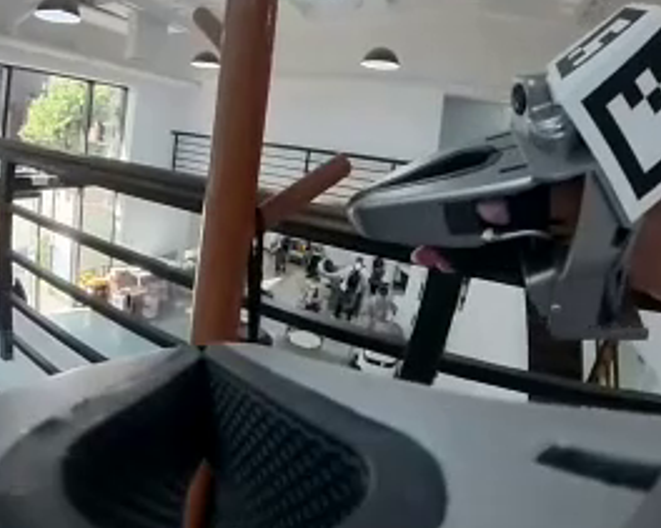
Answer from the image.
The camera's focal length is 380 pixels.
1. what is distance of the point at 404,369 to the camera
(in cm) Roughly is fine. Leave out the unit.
73
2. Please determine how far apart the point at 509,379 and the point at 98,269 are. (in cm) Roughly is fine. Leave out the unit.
658
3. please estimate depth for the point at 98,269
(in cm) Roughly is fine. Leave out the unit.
577
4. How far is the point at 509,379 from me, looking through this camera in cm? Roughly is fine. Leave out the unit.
70
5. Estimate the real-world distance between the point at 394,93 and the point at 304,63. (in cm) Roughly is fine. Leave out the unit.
147
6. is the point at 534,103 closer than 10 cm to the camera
no
